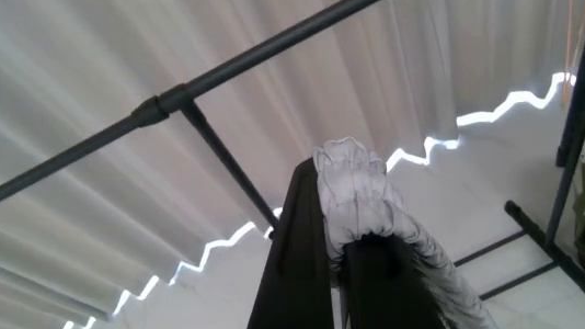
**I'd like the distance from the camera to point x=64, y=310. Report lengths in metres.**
1.676 m.

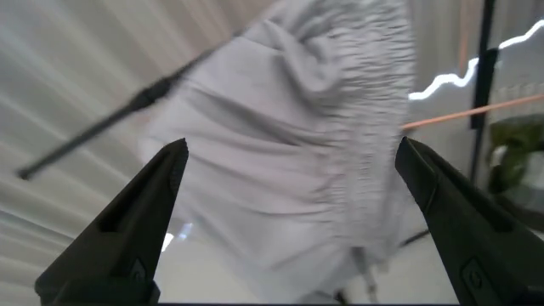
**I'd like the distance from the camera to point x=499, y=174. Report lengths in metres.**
0.845 m.

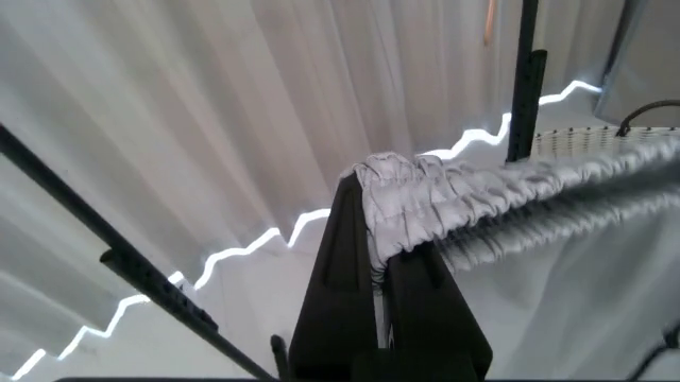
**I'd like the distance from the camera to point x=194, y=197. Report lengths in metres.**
1.233 m.

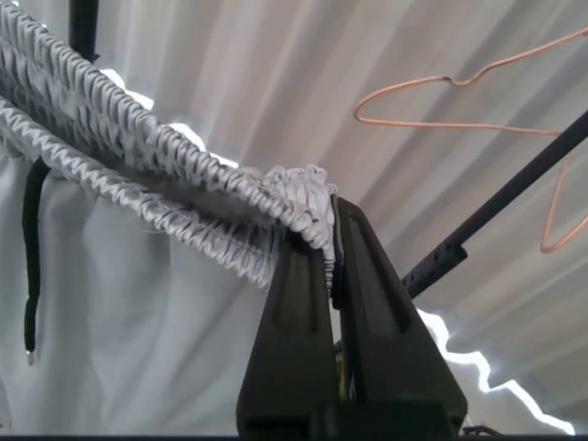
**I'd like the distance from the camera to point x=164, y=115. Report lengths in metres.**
1.543 m.

